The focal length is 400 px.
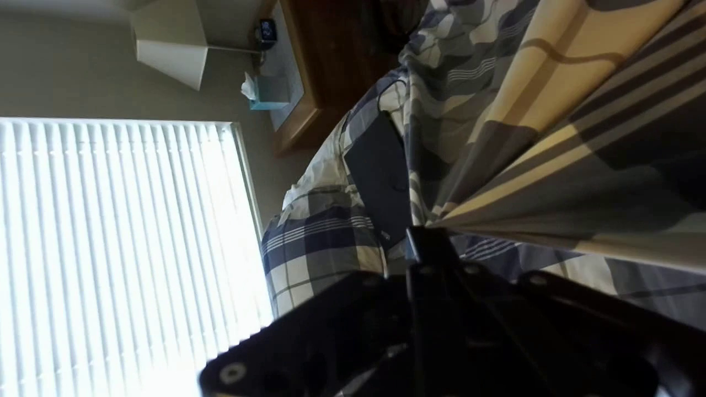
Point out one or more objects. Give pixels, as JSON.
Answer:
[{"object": "duvet", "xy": [529, 126]}]

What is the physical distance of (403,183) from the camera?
1148mm

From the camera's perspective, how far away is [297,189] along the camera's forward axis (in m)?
1.544

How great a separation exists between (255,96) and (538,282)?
5.891ft

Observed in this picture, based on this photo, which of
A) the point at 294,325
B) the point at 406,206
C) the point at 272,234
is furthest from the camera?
the point at 272,234

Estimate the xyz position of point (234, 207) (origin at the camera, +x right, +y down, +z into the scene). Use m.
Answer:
(-0.573, 0.032, 1.924)

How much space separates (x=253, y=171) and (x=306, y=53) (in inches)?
24.64

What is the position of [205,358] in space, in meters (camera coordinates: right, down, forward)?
(-0.609, 0.644, 1.652)

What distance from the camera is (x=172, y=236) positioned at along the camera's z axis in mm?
1744

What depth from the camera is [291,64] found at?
70.13 inches

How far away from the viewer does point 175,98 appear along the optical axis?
191.3 cm

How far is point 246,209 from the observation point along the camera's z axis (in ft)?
6.379

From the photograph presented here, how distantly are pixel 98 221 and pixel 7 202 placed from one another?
29.3cm

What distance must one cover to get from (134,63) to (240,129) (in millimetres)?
542

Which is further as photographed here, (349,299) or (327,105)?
(327,105)

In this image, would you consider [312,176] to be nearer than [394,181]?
No

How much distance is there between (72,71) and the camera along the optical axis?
5.638 ft

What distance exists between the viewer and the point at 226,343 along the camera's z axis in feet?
5.611
